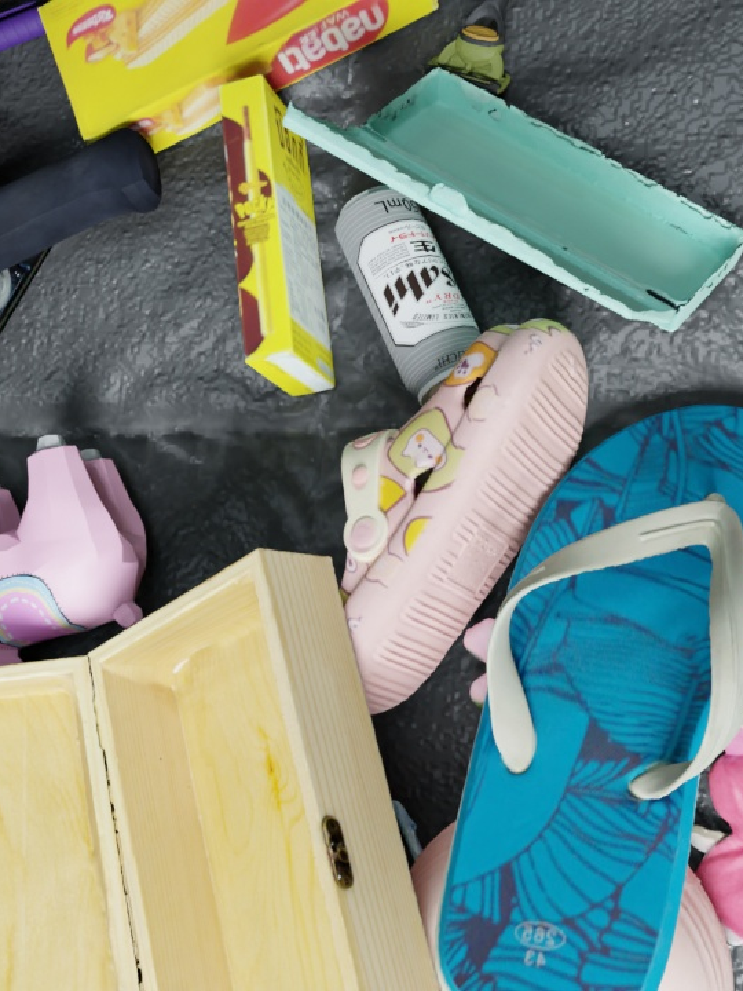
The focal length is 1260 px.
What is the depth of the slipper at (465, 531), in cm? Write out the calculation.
Edges: (572, 332), (353, 649)
Real size parallel to the image plane ≈ 17.5 cm
Apparent size = √((572 - 353)² + (649 - 332)²) = 385 px
Distance from the camera = focal length × real size / apparent size = 1260 × 17.5 / 385 = 57.3 cm
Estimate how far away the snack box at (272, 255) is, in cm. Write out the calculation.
Edges: (255, 75), (294, 396)
Real size parallel to the image plane ≈ 16.1 cm
Apparent size = √((294 - 255)² + (396 - 75)²) = 323 px
Distance from the camera = focal length × real size / apparent size = 1260 × 16.1 / 323 = 62.8 cm
